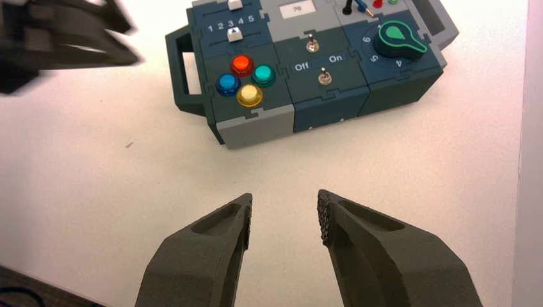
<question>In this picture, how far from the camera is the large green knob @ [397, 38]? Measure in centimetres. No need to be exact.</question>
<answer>Approximately 34 centimetres.</answer>
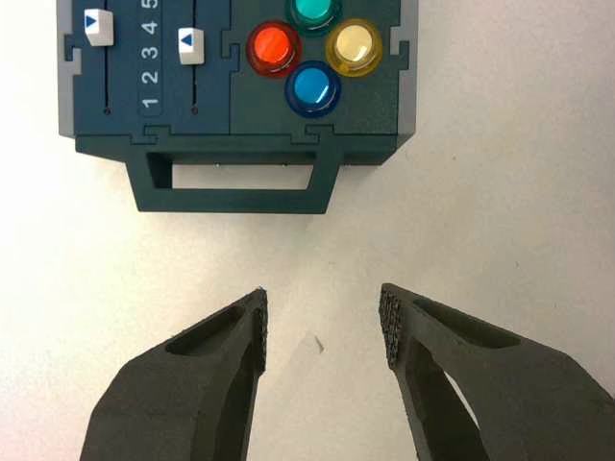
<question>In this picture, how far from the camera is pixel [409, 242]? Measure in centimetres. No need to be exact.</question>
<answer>Approximately 33 centimetres.</answer>
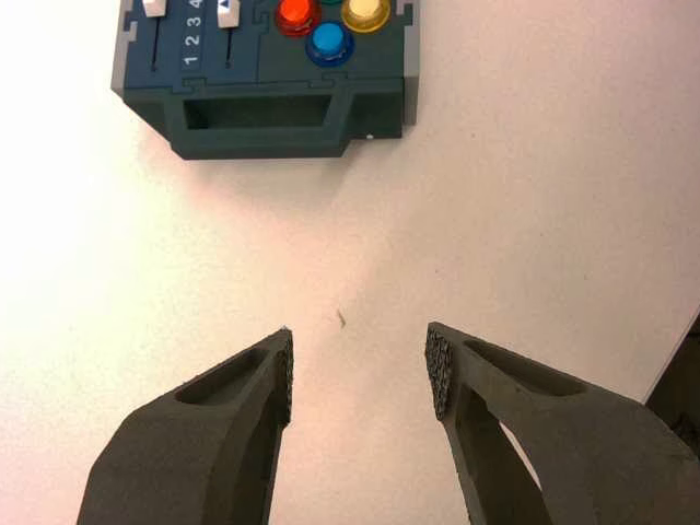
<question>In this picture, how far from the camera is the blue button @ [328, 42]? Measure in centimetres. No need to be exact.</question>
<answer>Approximately 31 centimetres.</answer>
